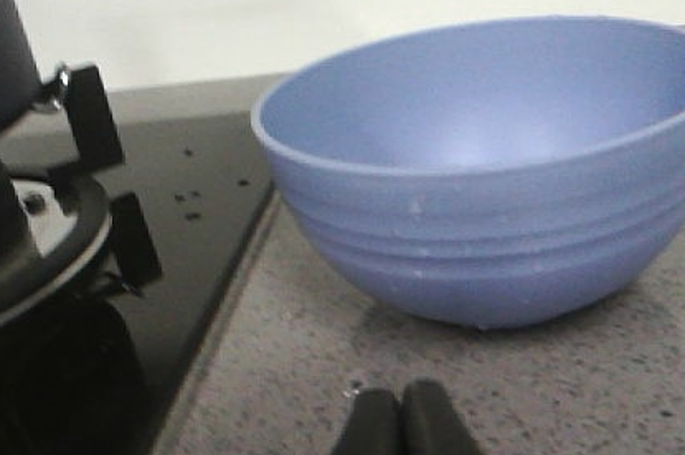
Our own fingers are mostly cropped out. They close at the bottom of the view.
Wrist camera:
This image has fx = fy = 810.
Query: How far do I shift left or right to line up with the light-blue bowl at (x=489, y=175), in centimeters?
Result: The side-to-side move that centers the gripper on the light-blue bowl at (x=489, y=175) is 2.1 cm to the right.
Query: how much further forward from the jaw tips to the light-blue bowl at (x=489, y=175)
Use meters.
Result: The axial distance from the jaws to the light-blue bowl at (x=489, y=175) is 0.087 m.
